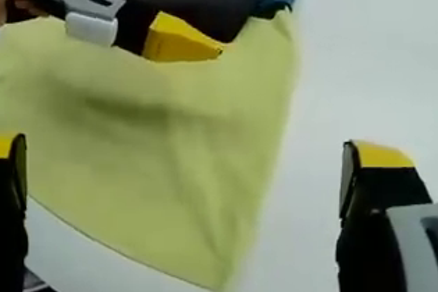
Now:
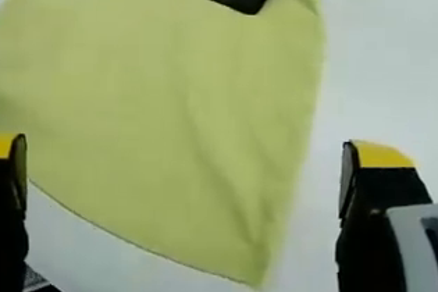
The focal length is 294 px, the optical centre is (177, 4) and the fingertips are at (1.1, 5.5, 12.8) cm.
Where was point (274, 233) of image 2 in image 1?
[238, 245]
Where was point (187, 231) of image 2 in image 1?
[161, 241]
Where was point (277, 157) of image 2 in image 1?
[246, 176]
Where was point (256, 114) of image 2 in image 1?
[227, 137]
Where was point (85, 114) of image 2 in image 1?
[76, 135]
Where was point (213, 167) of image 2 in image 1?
[186, 184]
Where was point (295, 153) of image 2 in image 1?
[263, 173]
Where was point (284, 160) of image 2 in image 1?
[252, 179]
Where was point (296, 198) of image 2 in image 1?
[262, 214]
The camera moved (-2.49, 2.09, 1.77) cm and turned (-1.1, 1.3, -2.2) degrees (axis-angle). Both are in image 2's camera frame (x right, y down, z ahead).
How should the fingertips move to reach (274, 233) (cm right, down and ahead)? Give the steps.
Match in image 1: (238, 245)
Lens distortion: too large to triangulate
Estimated depth ≈ 12.3 cm
Right of the camera ≈ 5.6 cm
Down from the camera ≈ 13.0 cm
Offset = (right, down, depth) - fingertips = (5.6, 13.0, 12.3) - (1.1, 5.5, 12.8) = (4.5, 7.5, -0.5) cm
Between the fingers? no
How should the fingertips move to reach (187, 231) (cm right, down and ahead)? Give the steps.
Match in image 1: (161, 241)
Lens distortion: too large to triangulate
Estimated depth ≈ 13.4 cm
Right of the camera ≈ 0.6 cm
Down from the camera ≈ 13.3 cm
Offset = (right, down, depth) - fingertips = (0.6, 13.3, 13.4) - (1.1, 5.5, 12.8) = (-0.5, 7.8, 0.6) cm
Between the fingers? no
